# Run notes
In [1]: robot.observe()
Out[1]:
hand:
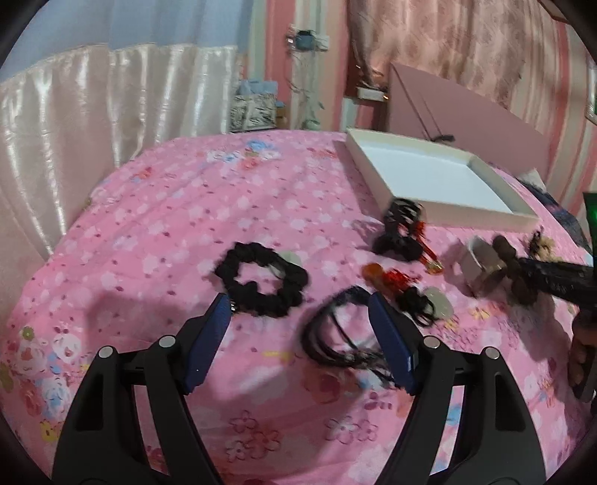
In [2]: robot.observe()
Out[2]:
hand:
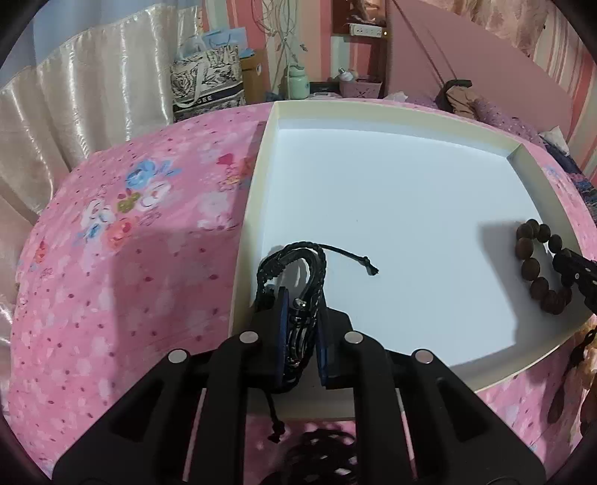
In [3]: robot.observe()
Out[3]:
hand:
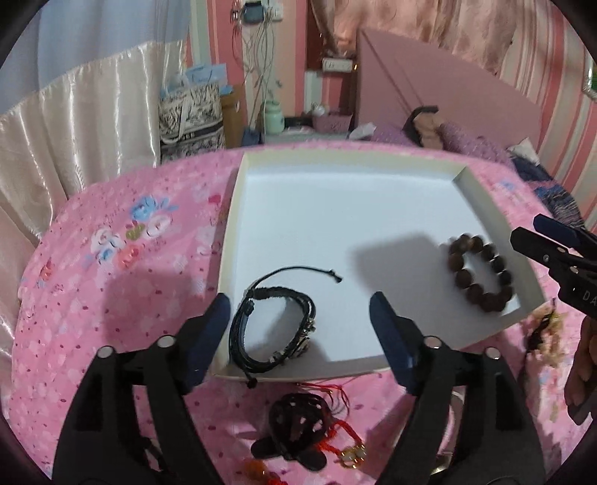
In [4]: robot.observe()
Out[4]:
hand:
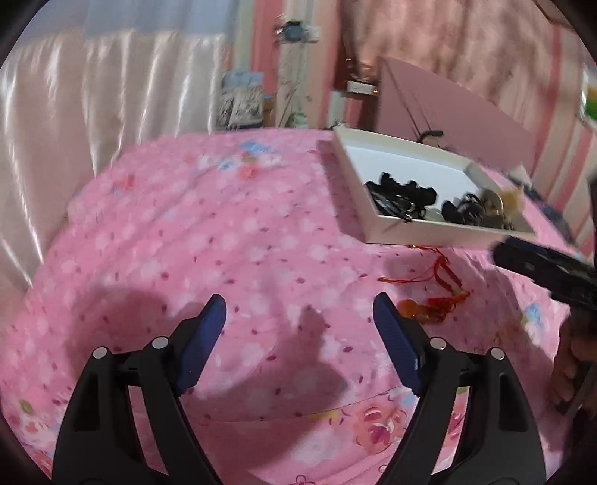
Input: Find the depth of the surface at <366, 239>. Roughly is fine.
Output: Roughly 8 inches.
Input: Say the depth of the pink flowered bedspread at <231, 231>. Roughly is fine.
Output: 8 inches.
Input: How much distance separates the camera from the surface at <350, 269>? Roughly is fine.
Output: Its depth is about 7 inches.
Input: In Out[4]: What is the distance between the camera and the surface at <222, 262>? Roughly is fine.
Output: It's about 7 inches away.
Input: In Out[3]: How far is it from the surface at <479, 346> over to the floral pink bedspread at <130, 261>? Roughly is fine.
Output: 14 inches
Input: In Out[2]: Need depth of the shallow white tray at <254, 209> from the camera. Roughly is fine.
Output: Around 5 inches.
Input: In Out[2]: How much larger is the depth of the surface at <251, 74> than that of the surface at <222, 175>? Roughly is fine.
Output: The gap is 19 inches.
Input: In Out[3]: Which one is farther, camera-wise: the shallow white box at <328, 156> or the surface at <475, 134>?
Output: The farther one is the surface at <475, 134>.
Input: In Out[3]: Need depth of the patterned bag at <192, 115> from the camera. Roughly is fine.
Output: The camera is 23 inches from the patterned bag at <192, 115>.
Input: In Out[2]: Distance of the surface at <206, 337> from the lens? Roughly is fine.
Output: Around 5 inches.
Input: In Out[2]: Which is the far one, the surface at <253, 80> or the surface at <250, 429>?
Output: That's the surface at <253, 80>.
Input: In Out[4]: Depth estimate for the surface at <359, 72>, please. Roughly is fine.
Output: Roughly 38 inches.
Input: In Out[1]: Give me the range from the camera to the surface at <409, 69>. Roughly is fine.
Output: About 36 inches.
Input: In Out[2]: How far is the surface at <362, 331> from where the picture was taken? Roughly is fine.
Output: Estimated at 5 inches.
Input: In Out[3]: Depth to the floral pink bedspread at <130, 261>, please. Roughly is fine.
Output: I'd say 7 inches.
